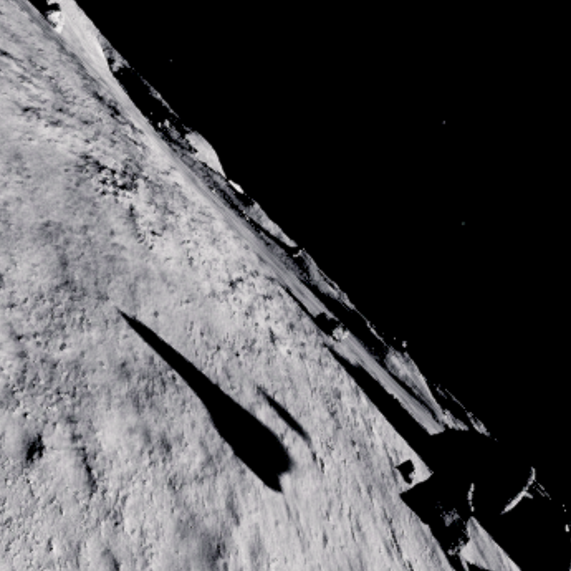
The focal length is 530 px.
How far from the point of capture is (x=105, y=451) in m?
9.53

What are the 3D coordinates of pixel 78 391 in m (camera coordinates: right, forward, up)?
(-3.65, 10.10, -1.91)

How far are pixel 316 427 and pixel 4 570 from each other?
1612cm

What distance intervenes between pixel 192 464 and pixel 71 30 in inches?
3460

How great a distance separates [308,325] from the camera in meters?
36.0

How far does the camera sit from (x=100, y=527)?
825 centimetres

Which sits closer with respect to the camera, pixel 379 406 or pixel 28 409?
pixel 28 409

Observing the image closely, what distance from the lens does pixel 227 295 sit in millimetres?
23081

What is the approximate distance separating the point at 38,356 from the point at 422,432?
46.9 meters

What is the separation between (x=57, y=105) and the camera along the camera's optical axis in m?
19.8

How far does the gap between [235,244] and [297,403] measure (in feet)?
50.8

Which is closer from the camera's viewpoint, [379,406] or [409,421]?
[379,406]

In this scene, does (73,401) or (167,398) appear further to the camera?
(167,398)

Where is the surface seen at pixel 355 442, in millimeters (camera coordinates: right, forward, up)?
(3495, 25689, -7692)

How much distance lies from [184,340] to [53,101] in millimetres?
10200

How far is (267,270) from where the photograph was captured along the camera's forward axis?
126ft

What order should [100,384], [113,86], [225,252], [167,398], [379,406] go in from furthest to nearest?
[113,86] > [379,406] > [225,252] > [167,398] > [100,384]

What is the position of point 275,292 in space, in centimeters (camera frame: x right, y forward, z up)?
(-46, 3374, -42)

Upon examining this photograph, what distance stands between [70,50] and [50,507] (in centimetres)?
3384

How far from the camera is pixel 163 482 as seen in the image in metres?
10.3

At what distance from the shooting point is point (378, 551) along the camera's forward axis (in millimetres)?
18394

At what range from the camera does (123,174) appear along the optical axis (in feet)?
70.3

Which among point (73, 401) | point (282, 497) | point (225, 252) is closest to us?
point (73, 401)
